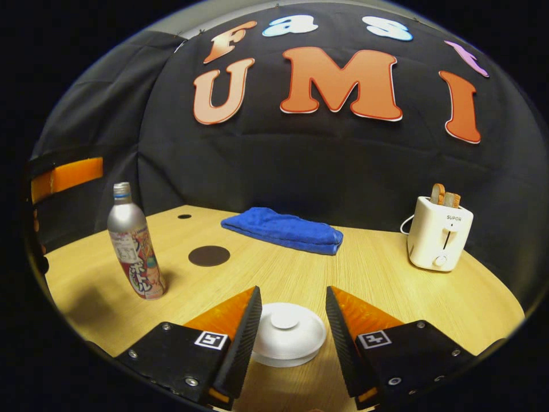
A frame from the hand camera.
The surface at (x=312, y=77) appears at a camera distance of 47 cm.
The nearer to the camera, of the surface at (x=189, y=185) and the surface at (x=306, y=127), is the surface at (x=306, y=127).
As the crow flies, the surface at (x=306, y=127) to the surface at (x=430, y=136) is 42 cm.
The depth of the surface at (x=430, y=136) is 38 cm.
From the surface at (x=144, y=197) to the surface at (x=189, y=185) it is 31 cm.
